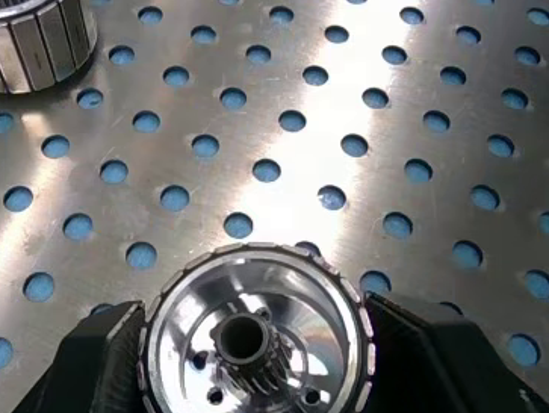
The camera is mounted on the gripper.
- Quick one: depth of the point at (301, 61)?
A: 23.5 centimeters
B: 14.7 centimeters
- B: 14.7 centimeters
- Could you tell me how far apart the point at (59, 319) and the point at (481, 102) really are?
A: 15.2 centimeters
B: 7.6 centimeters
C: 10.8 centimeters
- C: 10.8 centimeters
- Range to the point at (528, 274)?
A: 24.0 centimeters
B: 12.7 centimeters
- B: 12.7 centimeters
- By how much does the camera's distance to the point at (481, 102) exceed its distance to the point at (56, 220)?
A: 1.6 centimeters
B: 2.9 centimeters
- B: 2.9 centimeters
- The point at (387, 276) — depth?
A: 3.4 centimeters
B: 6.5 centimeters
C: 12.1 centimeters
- C: 12.1 centimeters
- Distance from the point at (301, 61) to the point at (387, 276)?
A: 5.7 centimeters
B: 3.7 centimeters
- A: 5.7 centimeters
